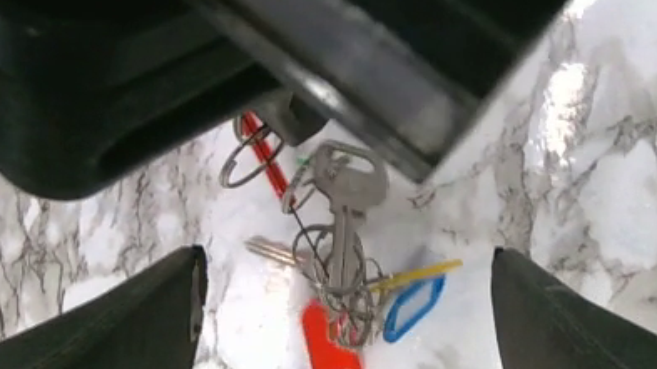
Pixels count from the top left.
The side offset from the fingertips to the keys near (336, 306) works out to 1.0 cm left.
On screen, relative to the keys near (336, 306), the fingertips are higher.
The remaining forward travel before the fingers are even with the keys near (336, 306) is 6.4 cm.
